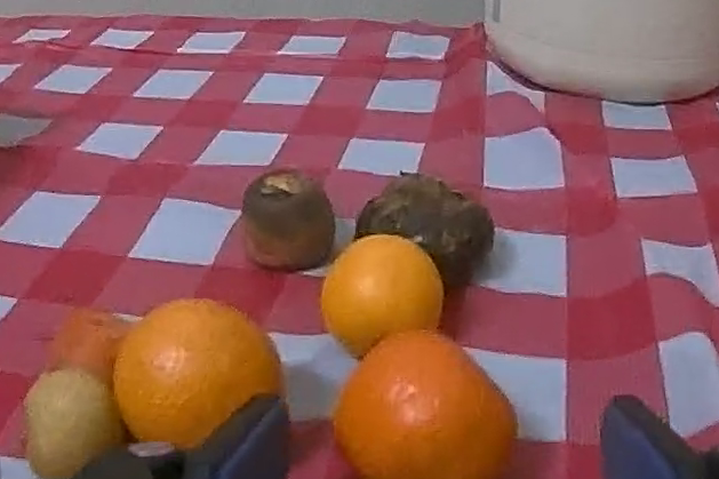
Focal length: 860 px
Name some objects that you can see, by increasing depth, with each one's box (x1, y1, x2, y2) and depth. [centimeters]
1. orange fruit: [112, 298, 283, 448]; 17.1 cm
2. orange fruit: [46, 309, 130, 380]; 19.3 cm
3. orange fruit: [320, 234, 445, 358]; 21.2 cm
4. round brown chestnut: [355, 174, 495, 289]; 24.5 cm
5. round brown chestnut: [241, 169, 336, 270]; 25.2 cm

